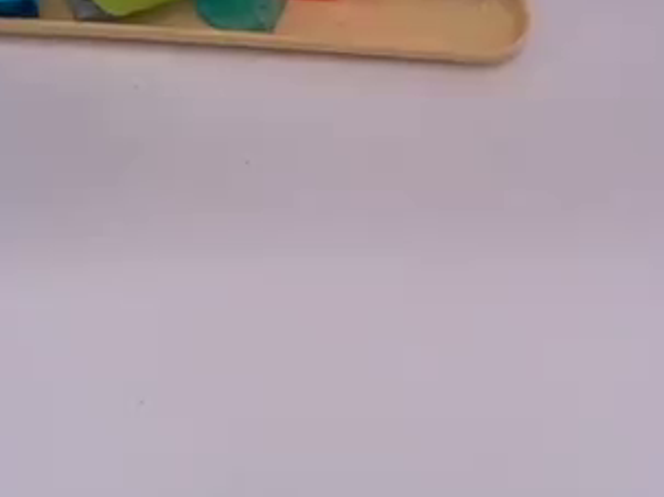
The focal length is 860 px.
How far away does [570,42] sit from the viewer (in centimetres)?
48.7

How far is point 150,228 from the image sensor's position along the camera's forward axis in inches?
14.93

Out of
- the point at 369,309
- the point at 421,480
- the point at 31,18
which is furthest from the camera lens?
the point at 31,18

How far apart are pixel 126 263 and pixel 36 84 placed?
10.7 centimetres

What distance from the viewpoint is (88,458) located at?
328 millimetres

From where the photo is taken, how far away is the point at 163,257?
0.373 m

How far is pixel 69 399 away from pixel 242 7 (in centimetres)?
21.5

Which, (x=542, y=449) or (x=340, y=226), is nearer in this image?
(x=542, y=449)

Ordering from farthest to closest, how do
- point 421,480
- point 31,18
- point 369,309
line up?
point 31,18 > point 369,309 > point 421,480

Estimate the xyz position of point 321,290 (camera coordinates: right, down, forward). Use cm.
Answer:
(-0.5, 1.8, 38.1)

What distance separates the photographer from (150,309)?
0.361 m

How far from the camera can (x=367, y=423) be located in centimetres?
35.6

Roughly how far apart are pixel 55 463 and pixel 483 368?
179 mm

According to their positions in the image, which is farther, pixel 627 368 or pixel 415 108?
pixel 415 108

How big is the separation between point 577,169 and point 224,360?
20.8 centimetres

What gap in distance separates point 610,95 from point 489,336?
0.172 meters

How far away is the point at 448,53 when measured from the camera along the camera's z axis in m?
0.452

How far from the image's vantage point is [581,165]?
1.457ft

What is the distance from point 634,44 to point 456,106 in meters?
0.128

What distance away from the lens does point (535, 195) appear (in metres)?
0.429

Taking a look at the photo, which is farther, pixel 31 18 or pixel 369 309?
pixel 31 18

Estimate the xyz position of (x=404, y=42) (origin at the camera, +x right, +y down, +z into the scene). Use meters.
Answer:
(0.039, -0.111, 0.459)

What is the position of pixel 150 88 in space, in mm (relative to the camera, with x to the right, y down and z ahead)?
(-89, -79, 416)
